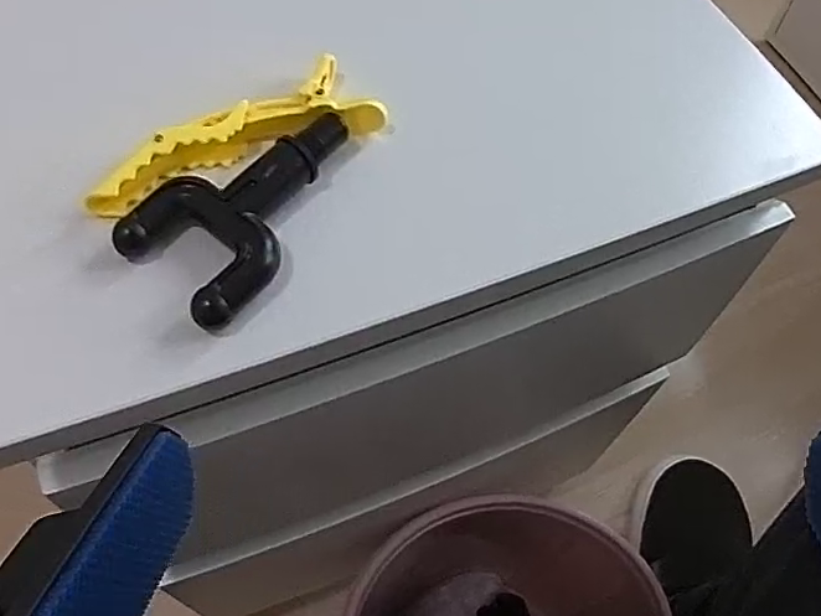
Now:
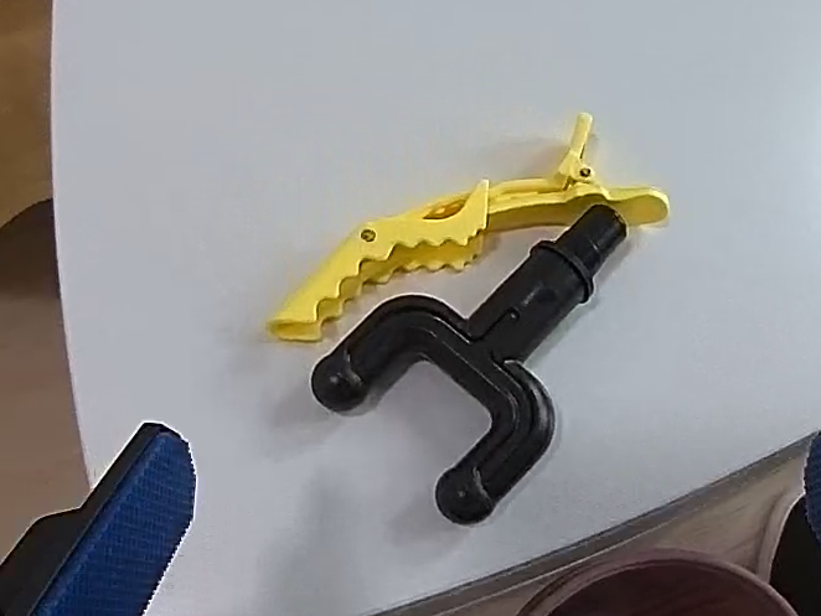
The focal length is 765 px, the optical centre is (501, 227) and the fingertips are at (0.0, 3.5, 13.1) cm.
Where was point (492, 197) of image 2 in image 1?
[250, 111]
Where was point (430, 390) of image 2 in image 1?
[198, 244]
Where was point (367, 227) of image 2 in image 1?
[159, 133]
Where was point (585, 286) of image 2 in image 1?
[312, 169]
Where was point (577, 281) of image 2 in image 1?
[304, 164]
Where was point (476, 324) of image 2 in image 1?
[227, 191]
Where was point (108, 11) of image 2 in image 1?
out of view
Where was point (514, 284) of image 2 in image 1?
[257, 165]
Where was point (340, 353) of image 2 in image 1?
[131, 214]
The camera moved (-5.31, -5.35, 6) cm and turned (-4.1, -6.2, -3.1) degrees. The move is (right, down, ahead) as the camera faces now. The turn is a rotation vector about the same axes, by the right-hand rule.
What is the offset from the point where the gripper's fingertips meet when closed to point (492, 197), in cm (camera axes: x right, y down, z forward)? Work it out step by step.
In image 1: (250, 111)
Lens distortion: small
With the camera's turn undone = (250, 111) rotated by (4.1, 6.2, 3.1) degrees = (344, 47)
Parallax in y = 47 − 197 = -150 px
Pixels from centre = 47 − 227 = -180 px
Depth = (focal length × move down − pixels from centre × move ahead) ÷ parallax = (765 × (-5.35) − (-180) × 6) ÷ (-150) = (-4092.75 − (-1080)) ÷ (-150) = -3012.75 ÷ (-150) = 20.1 cm
Right of the camera = (x − centre x) × depth ÷ focal length = (492 − 501) × 20.1 ÷ 765 = -0.2 cm
Down from the camera = (y − centre y) × depth ÷ focal length = (197 − 227) × 20.1 ÷ 765 = -0.8 cm
From the fingertips = (right, down, depth) − fingertips = (-0.2, -0.8, 20.1) − (0.0, 3.5, 13.1) = (-0.2, -4.3, 7.0) cm
If I closed now, would that point be between the fingertips? no
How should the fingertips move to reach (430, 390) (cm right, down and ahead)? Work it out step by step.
In image 1: (198, 244)
Lens distortion: significant, but it mostly cancels in the depth
With the camera's turn undone = (198, 244) rotated by (4.1, 6.2, 3.1) degrees = (291, 176)
Parallax in y = 176 − 390 = -214 px
Pixels from centre = 176 − 227 = -51 px
Depth = (focal length × move down − pixels from centre × move ahead) ÷ parallax = (765 × (-5.35) − (-51) × 6) ÷ (-214) = (-4092.75 − (-306)) ÷ (-214) = -3786.75 ÷ (-214) = 17.7 cm
Right of the camera = (x − centre x) × depth ÷ focal length = (430 − 501) × 17.7 ÷ 765 = -1.6 cm
Down from the camera = (y − centre y) × depth ÷ focal length = (390 − 227) × 17.7 ÷ 765 = 3.8 cm
From the fingertips = (right, down, depth) − fingertips = (-1.6, 3.8, 17.7) − (0.0, 3.5, 13.1) = (-1.6, 0.3, 4.6) cm
If I closed now, would that point be between the fingertips? no
